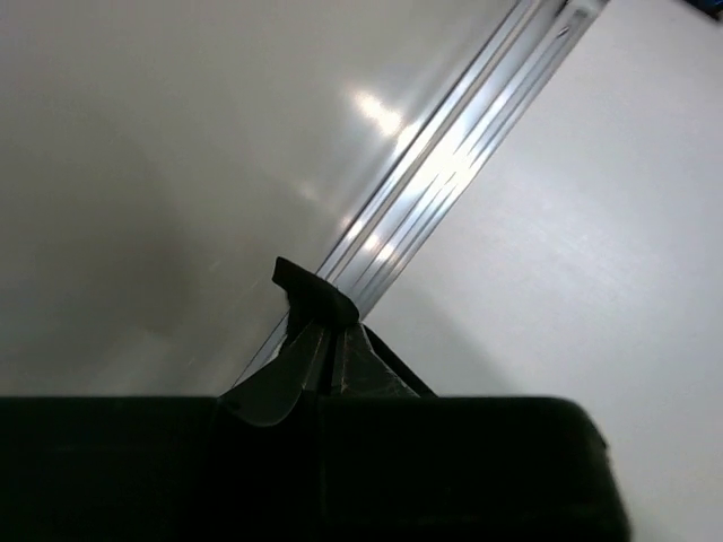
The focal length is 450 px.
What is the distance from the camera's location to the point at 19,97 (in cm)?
33.6

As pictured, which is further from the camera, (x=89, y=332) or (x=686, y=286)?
(x=89, y=332)

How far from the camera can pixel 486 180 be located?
1.210 feet

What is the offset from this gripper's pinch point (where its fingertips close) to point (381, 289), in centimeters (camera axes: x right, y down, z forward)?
(3.1, -0.4, 24.7)

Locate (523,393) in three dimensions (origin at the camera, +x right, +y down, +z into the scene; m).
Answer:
(0.145, 0.100, 0.374)

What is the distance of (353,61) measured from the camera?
379 millimetres

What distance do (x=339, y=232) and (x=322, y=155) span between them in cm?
7.5

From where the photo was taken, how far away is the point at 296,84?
38.2 cm

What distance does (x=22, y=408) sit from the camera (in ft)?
0.11

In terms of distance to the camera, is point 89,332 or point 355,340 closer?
point 355,340

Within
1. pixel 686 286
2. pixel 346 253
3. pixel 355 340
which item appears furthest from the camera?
pixel 346 253

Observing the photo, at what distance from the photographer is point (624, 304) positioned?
355mm

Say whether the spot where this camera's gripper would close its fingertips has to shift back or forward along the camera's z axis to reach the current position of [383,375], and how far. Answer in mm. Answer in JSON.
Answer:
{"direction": "back", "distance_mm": 57}

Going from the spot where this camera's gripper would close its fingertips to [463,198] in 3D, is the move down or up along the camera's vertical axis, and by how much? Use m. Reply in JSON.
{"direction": "up", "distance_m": 0.082}

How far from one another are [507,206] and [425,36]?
0.525 ft

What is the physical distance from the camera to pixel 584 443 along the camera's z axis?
0.104 feet

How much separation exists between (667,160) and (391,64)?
23.5 centimetres

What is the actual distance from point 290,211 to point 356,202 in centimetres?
6.3

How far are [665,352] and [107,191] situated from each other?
49.3 cm

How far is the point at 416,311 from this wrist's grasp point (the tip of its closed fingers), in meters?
0.25

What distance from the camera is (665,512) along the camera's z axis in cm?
36.0

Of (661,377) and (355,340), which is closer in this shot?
(355,340)

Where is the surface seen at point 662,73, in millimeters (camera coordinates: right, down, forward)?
(240, -156, 341)

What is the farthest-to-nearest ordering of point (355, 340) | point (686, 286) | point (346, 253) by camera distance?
1. point (346, 253)
2. point (686, 286)
3. point (355, 340)

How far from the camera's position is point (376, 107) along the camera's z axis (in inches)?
15.43

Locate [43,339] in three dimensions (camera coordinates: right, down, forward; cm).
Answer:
(-31.1, 6.4, 44.1)

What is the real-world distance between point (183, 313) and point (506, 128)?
1.116ft
